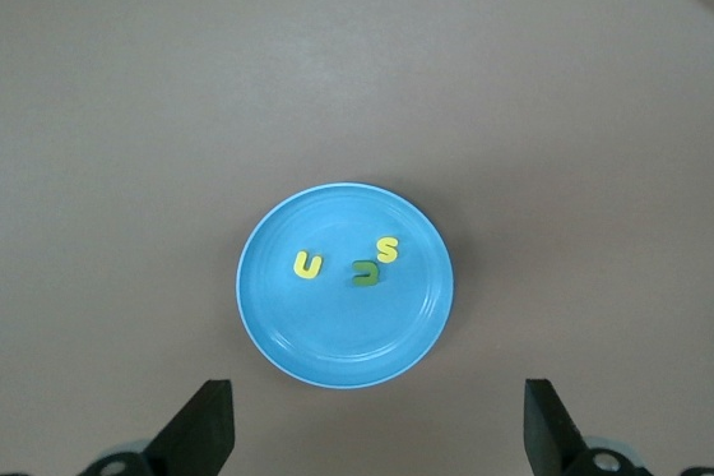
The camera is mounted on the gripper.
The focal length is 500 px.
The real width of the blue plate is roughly 199 mm.
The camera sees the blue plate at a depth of 478 mm.
